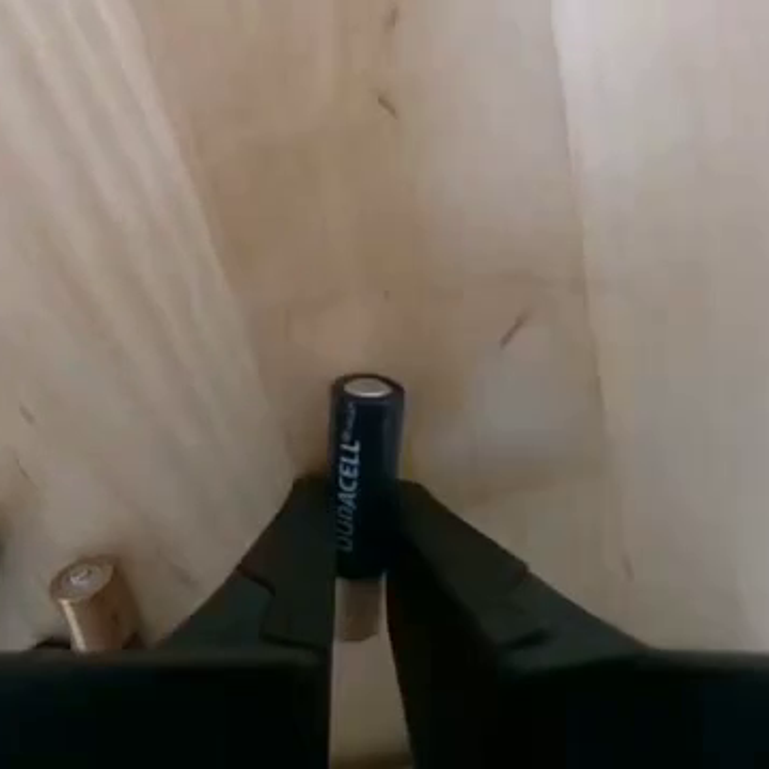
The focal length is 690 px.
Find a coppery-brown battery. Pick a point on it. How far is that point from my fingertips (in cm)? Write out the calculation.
Where the fingertips would meet: at (363, 505), depth: about 10.9 cm
Coppery-brown battery: at (90, 594), depth: about 10.6 cm
Ahead = object depth - fingertip depth = 10.6 - 10.9 = -0.3 cm
Right of the fingertips: about -4.2 cm
Down from the fingertips: about 1.3 cm
Straight-line distance = sqrt(ahead^2 + right^2 + down^2) = sqrt((-0.3)^2 + (-4.2)^2 + 1.3^2) = 4.4 cm
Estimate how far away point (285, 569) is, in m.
0.074
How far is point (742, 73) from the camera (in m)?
0.081
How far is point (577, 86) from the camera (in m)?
0.082
